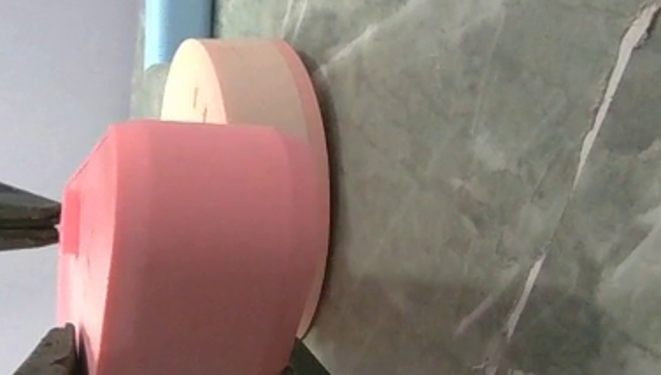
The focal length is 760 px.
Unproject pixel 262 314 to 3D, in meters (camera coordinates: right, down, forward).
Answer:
(-0.011, 0.019, 0.115)

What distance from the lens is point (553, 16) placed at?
13.2cm

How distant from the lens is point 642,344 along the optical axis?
0.110m

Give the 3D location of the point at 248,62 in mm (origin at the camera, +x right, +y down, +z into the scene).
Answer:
(-24, -36, 221)

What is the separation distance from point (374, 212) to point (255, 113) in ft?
0.150

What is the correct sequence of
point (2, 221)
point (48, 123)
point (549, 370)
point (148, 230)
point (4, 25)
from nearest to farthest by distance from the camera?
point (148, 230) → point (549, 370) → point (2, 221) → point (4, 25) → point (48, 123)

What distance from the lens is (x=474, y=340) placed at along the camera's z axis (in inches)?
5.82

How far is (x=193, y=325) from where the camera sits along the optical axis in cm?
11.3

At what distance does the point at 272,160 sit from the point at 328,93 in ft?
0.349

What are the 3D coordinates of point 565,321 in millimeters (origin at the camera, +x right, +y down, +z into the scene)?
(36, 21, 125)

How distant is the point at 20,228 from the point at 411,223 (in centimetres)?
10.1

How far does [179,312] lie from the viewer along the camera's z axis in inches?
4.39

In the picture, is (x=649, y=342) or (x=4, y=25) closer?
(x=649, y=342)

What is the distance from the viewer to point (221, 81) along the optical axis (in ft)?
0.695

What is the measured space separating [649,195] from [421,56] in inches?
2.82

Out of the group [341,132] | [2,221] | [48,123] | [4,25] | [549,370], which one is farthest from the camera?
[48,123]

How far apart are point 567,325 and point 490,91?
46 millimetres

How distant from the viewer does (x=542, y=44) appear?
0.134 m

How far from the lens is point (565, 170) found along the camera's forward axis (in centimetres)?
12.7

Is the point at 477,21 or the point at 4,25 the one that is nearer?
the point at 477,21

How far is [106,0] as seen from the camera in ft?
1.974

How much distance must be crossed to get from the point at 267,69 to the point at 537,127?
0.342ft
